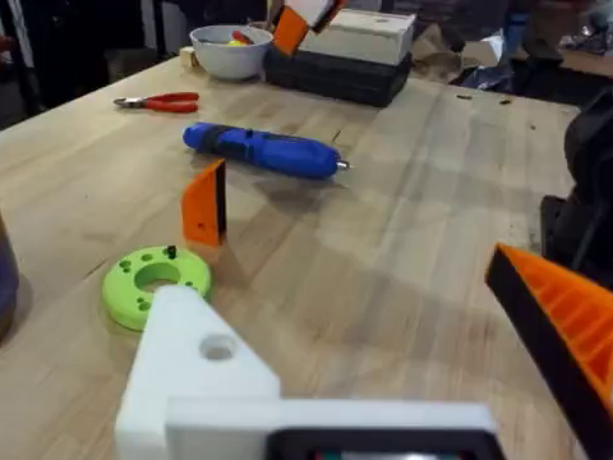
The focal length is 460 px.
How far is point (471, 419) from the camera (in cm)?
10.1
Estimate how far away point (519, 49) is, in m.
1.48
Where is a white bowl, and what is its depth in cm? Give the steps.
Pixel: (229, 51)
Endpoints: (194, 53), (264, 53)
Apparent size = 264 - 194 = 70 px
Physical size ≈ 12.3 cm
Depth = focal length · physical size / apparent size = 460 · 12.3 / 70 = 80.8 cm
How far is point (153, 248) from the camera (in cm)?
41.9
